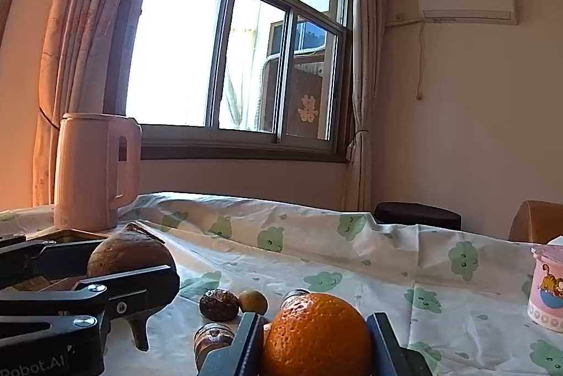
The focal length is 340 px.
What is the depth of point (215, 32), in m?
1.480
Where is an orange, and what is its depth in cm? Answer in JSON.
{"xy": [316, 358], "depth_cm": 9.4}
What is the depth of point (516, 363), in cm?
24.3
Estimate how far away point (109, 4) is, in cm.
84.6
